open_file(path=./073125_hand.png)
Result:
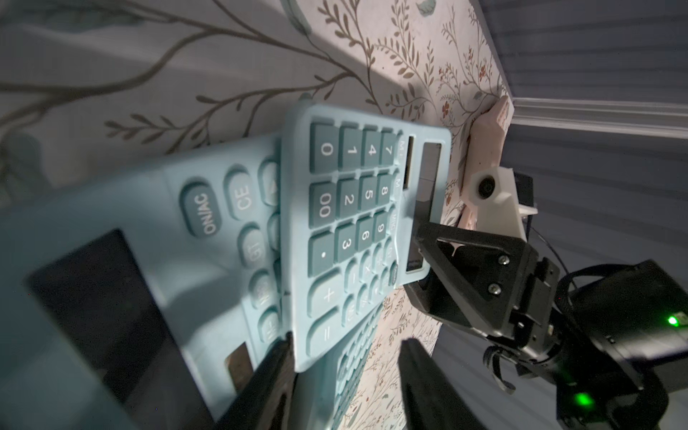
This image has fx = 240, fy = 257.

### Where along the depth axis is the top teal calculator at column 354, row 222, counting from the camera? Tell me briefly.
Approximately 123 mm.

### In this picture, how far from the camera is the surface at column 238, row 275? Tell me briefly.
Maybe 94 mm.

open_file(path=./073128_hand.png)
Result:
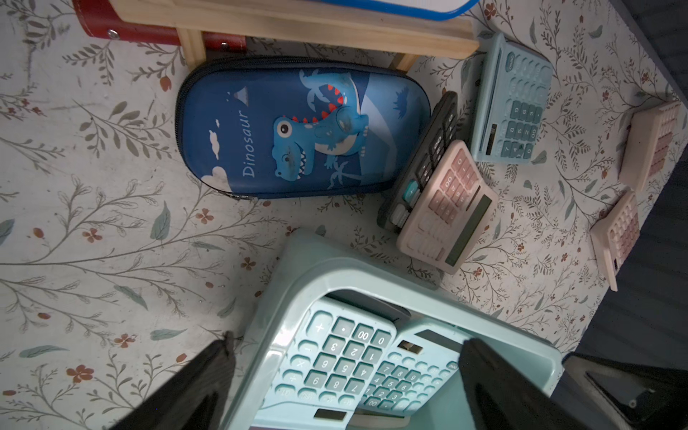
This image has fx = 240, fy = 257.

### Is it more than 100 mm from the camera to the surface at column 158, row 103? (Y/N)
Y

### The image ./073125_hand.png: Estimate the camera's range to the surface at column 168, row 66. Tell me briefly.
About 80 mm.

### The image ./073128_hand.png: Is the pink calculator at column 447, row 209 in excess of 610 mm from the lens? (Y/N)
N

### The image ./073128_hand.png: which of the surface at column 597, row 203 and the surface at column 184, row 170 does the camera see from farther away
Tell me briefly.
Probably the surface at column 597, row 203.

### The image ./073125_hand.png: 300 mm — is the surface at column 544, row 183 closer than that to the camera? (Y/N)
N

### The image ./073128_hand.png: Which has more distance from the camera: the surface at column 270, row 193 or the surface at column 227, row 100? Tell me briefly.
That would be the surface at column 270, row 193.

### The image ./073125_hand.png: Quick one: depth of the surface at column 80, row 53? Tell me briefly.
Maybe 66 mm.

